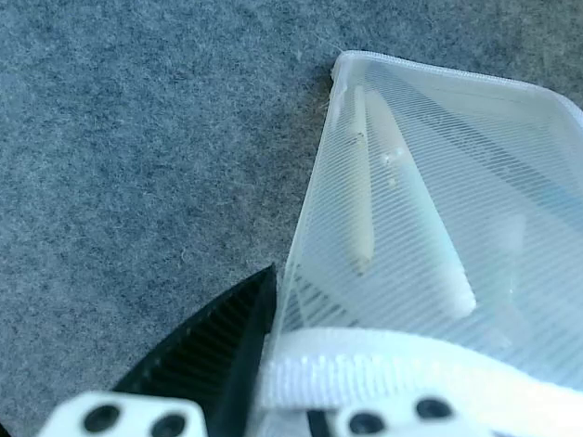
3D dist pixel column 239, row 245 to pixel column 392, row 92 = 137 millimetres
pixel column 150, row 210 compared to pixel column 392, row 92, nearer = pixel column 392, row 92
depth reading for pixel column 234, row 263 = 285 millimetres
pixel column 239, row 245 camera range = 284 millimetres
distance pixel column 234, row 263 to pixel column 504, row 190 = 172 millimetres
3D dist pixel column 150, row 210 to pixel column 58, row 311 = 89 millimetres
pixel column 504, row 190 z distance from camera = 239 millimetres
